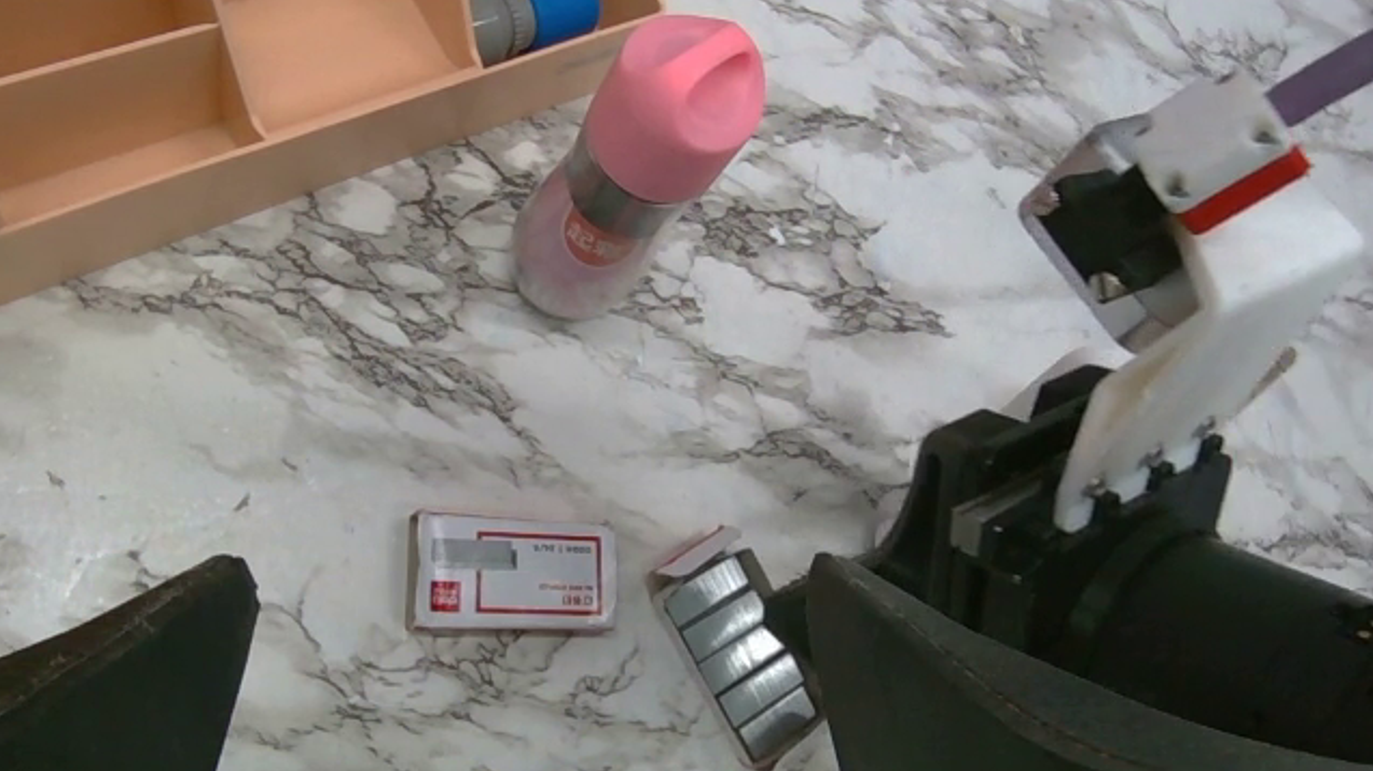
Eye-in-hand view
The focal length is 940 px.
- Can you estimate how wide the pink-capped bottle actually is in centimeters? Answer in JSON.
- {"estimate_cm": 3.6}
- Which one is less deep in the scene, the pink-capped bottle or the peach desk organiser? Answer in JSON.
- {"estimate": "pink-capped bottle"}
